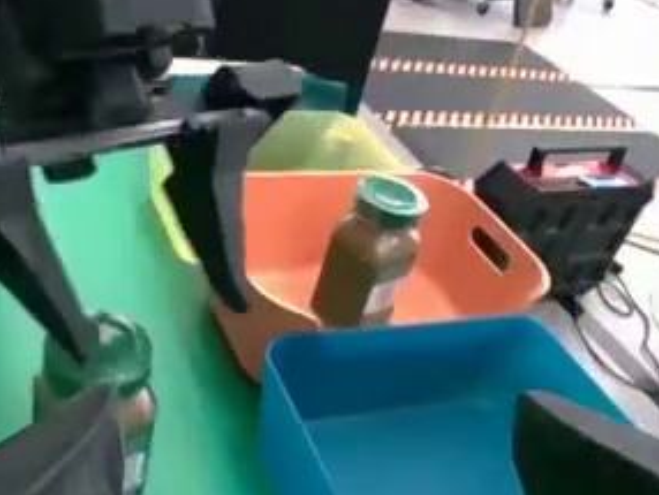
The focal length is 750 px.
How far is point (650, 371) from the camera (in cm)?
203.4
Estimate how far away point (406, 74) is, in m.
3.556
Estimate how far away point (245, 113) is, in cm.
29.8
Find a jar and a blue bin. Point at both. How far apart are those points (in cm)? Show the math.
Jar: at (372, 252), depth ≈ 46.1 cm
Blue bin: at (388, 399), depth ≈ 45.4 cm
Gap across the image ≈ 9.1 cm
Depth gap = 46.1 - 45.4 = 0.7 cm
Distance = √(gap across the image² + depth gap²) = √(9.1² + 0.7²) = 9.1 cm
